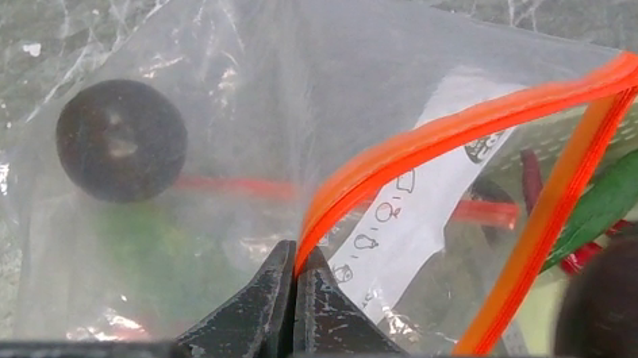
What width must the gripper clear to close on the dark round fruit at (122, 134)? ~8.7 cm
